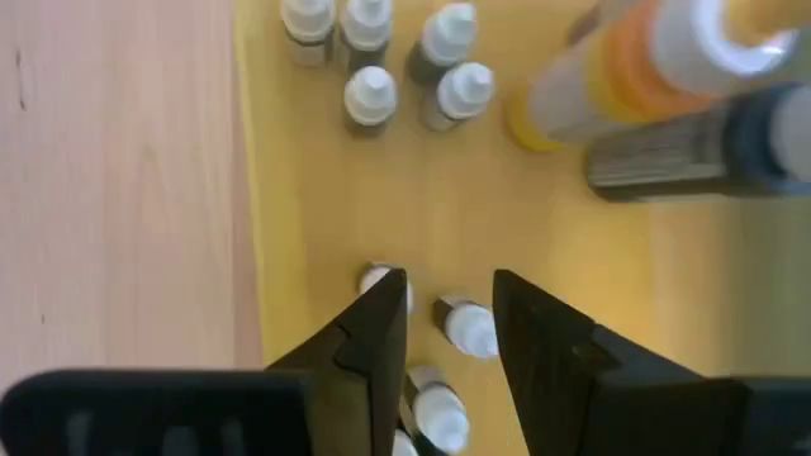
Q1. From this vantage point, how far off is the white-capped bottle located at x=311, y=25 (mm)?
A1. around 141 mm

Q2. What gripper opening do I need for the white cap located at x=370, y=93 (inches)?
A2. around 0.7 in

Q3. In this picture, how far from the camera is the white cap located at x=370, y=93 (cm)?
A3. around 13.4 cm

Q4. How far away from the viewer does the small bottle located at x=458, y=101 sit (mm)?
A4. around 149 mm

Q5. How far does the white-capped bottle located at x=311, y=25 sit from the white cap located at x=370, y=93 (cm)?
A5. around 3.4 cm

